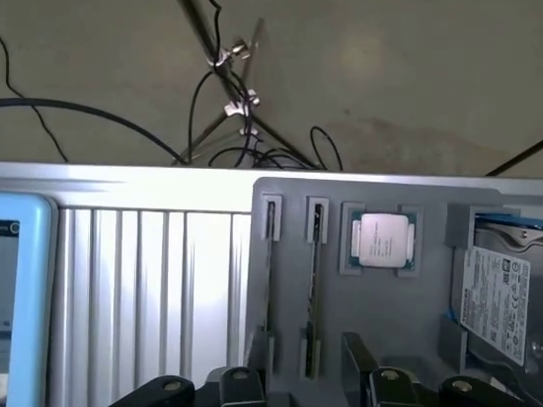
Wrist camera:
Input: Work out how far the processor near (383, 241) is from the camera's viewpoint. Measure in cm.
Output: 30.6 centimeters
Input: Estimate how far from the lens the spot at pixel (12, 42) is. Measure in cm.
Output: 117.1 centimeters
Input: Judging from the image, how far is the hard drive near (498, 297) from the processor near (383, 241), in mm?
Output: 87 millimeters
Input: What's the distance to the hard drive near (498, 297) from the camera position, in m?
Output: 0.250 meters
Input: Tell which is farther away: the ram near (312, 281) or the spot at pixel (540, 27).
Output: the spot at pixel (540, 27)
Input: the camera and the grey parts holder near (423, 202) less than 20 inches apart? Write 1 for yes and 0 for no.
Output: 1
